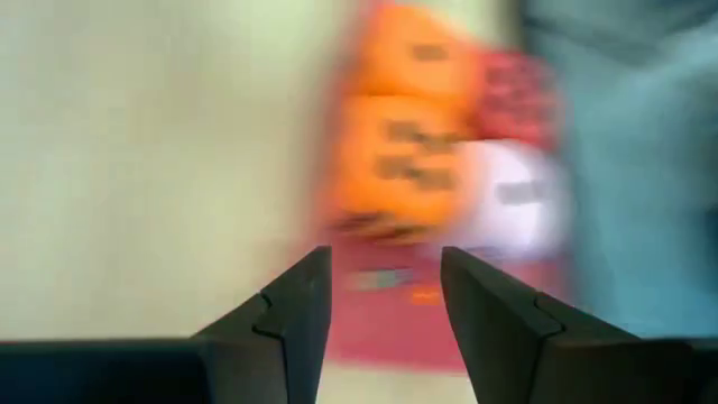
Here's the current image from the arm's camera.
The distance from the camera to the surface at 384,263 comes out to 287 millimetres.
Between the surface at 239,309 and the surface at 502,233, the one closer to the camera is the surface at 239,309.
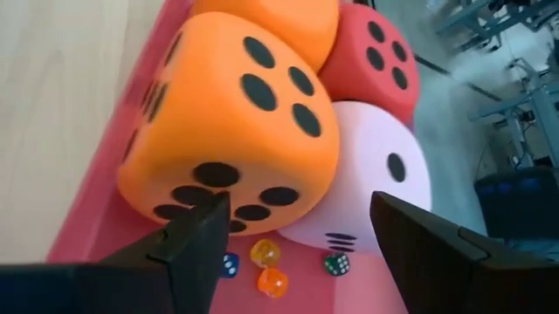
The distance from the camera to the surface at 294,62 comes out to 129 millimetres.
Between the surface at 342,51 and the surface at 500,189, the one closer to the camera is the surface at 342,51.
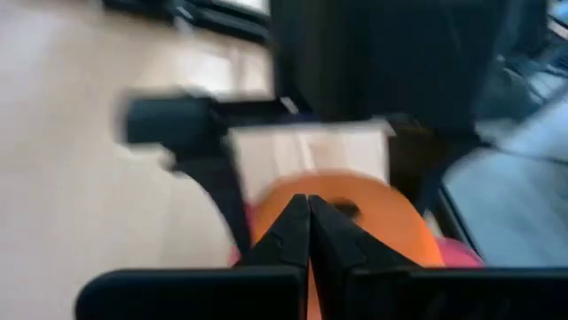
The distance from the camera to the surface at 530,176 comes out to 2171 millimetres.
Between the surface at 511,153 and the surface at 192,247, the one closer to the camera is the surface at 192,247.
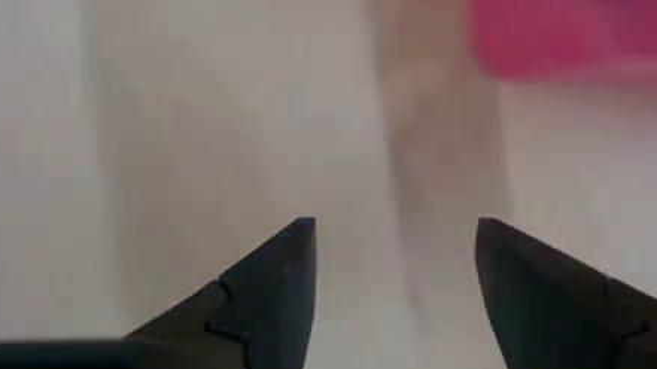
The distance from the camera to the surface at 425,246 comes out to 179 millimetres.
